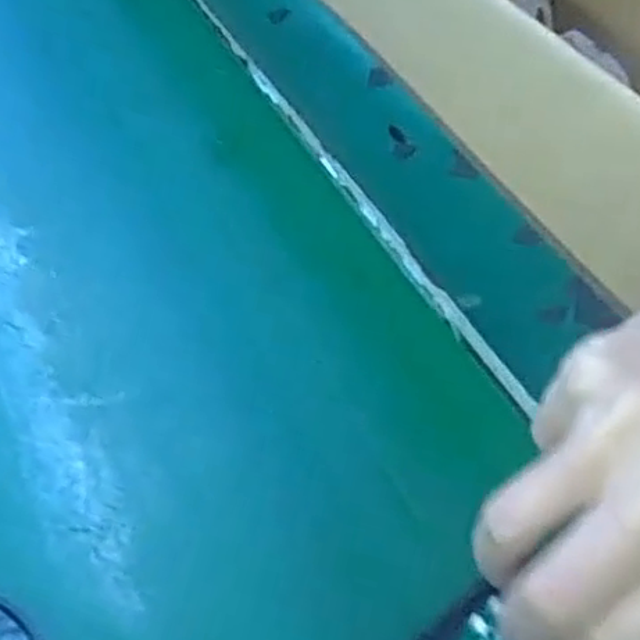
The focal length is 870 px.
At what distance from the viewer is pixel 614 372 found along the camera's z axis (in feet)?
0.71

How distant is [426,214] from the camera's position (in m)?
0.37

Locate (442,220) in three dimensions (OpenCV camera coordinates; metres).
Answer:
(0.050, -0.041, 0.366)

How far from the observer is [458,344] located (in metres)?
0.33

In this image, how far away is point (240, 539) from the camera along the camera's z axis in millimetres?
325

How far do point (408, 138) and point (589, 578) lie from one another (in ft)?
0.81

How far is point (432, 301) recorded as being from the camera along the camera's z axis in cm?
34.6

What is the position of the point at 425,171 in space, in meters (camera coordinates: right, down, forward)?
(0.045, -0.064, 0.385)

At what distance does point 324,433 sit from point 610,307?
0.12m

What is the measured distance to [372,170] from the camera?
1.265 ft

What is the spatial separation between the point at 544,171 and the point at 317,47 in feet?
0.46

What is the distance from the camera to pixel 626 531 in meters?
0.20

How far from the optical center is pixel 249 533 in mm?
325

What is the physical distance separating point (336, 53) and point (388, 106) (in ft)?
0.15

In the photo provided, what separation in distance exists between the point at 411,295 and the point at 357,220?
1.88 inches

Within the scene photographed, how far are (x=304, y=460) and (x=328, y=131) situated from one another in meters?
0.16

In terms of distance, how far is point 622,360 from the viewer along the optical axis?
219mm

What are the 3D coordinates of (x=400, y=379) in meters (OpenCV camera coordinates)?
(0.031, 0.024, 0.338)
